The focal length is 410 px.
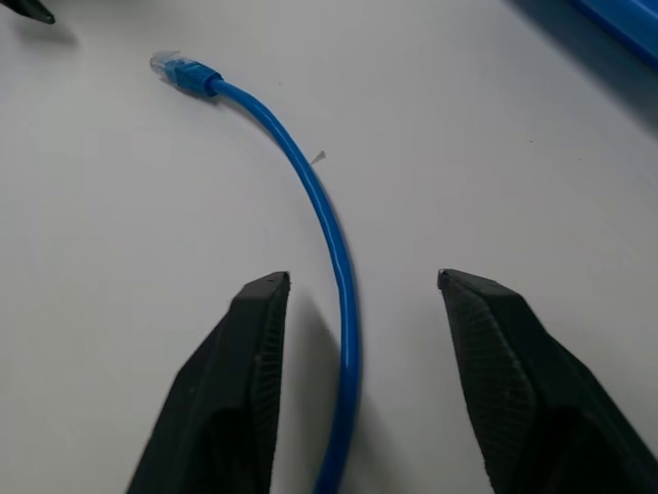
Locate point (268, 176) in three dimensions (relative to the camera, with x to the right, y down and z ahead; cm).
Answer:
(-2.0, -2.5, 14.2)

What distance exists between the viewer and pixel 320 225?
0.424 feet

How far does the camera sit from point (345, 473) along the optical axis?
9.7 centimetres

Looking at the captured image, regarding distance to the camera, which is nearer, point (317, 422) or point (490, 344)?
point (490, 344)

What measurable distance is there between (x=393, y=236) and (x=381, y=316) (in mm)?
26

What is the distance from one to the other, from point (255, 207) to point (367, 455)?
0.272 feet

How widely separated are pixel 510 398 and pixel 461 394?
0.037m

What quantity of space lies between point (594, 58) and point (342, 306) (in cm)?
13.1

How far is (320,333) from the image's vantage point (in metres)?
0.113

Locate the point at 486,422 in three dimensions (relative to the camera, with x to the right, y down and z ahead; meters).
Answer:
(0.030, 0.032, 0.074)

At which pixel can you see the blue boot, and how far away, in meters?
(193, 75), 0.157 meters

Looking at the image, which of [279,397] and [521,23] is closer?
[279,397]

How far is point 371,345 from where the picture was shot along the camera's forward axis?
0.109 meters

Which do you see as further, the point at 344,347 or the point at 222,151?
the point at 222,151

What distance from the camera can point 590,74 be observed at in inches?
5.65

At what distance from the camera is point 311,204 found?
0.438 ft

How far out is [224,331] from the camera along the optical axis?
0.229 feet

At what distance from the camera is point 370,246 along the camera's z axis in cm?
12.3
